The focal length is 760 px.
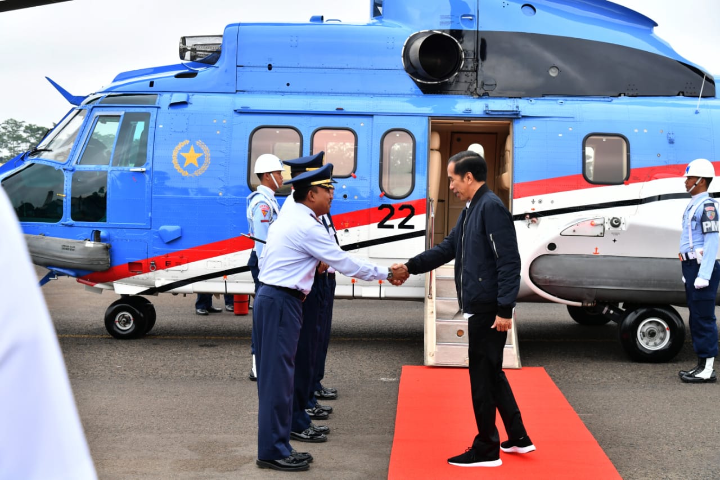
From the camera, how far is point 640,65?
361 inches

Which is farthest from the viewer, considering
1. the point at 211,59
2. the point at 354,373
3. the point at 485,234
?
the point at 211,59

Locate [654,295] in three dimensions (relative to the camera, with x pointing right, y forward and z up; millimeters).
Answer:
(3290, 8438, -622)

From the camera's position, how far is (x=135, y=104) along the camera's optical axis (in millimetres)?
9328

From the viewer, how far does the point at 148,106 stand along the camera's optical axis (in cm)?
927

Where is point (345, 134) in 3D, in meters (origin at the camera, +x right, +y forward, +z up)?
(-0.18, 9.08, 1.26)

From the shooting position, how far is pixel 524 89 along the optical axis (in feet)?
29.9

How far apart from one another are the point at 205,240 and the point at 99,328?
106 inches

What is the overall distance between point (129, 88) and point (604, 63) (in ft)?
19.2

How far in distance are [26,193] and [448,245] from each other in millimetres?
6029

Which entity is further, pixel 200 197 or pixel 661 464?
pixel 200 197

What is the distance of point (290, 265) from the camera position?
5.12 meters

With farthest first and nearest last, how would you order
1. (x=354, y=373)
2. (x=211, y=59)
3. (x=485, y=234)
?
(x=211, y=59)
(x=354, y=373)
(x=485, y=234)

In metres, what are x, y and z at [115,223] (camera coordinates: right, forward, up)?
(-2.98, 9.20, 0.20)

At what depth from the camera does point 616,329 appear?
1151cm

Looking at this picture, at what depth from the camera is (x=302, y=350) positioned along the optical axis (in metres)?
5.73

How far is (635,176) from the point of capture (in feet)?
29.0

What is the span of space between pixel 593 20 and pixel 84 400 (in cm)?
716

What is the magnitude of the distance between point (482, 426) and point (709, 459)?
5.84 feet

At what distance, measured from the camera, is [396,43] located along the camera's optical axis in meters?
9.11

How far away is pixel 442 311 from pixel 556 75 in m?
3.22

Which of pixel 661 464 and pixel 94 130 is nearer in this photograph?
pixel 661 464
